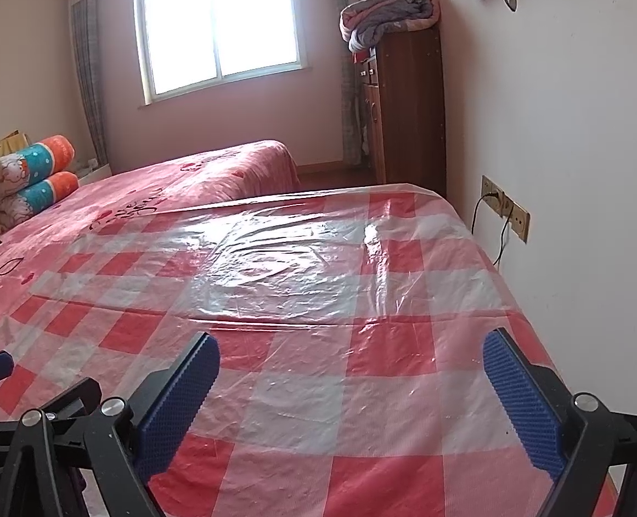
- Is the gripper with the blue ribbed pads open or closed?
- It is open.
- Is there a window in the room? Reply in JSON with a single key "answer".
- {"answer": "yes"}
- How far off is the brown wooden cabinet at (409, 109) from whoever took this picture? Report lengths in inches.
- 55.7 in
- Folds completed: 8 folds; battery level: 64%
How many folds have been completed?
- 8 folds
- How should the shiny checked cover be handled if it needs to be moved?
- Pinch it gently by an edge and lift slowly so the thin, slick sheet doesn't slip or tear.
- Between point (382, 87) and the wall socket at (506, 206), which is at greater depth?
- Point (382, 87)
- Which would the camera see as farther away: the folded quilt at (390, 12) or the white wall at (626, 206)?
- The folded quilt
